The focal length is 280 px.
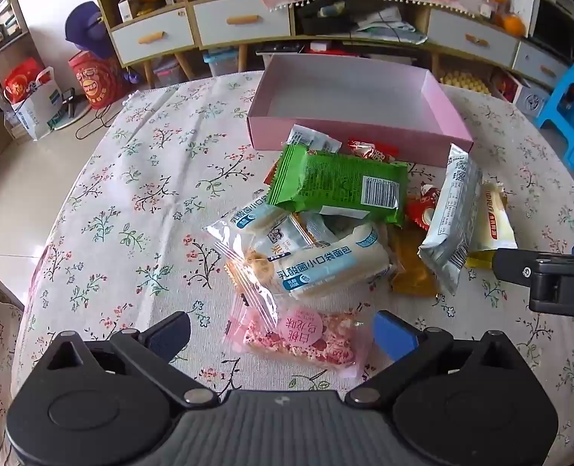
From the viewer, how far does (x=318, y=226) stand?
223mm

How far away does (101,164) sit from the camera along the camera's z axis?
324 mm

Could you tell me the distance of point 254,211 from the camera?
0.223 meters

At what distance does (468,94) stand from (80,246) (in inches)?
25.21

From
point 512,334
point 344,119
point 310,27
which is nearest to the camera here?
point 512,334

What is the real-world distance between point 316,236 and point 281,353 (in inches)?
3.68

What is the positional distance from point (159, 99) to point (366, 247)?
416mm

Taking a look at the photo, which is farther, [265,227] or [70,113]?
[70,113]

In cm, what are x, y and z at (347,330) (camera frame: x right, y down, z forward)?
(3.9, 6.2, 17.0)

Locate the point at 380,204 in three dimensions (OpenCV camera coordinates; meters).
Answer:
(0.069, -0.021, 0.200)

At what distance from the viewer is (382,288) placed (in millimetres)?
207

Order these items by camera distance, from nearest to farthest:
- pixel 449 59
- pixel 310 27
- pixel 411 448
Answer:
pixel 411 448, pixel 310 27, pixel 449 59

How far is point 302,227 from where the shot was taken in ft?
0.733

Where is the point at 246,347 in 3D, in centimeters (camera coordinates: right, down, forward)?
(-2.9, 8.2, 19.0)

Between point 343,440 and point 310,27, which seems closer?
point 343,440

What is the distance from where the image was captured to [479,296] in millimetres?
198

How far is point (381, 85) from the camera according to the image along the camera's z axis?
379 mm

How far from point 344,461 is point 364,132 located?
0.268 m

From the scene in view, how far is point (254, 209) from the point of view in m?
0.225

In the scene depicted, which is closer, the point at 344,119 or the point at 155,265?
the point at 155,265

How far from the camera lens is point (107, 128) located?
0.993 meters

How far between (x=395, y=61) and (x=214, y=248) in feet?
3.722

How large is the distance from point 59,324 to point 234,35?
3.602ft
